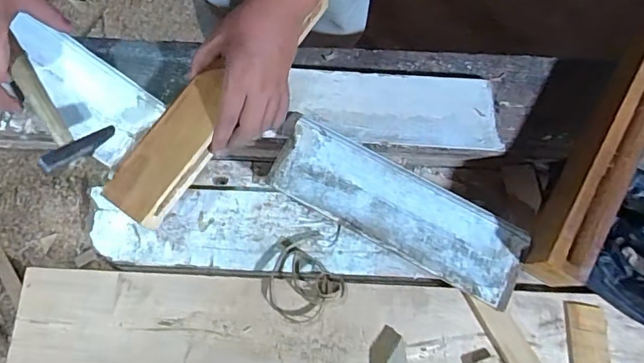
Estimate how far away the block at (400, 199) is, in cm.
50.1
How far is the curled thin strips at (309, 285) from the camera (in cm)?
49.1
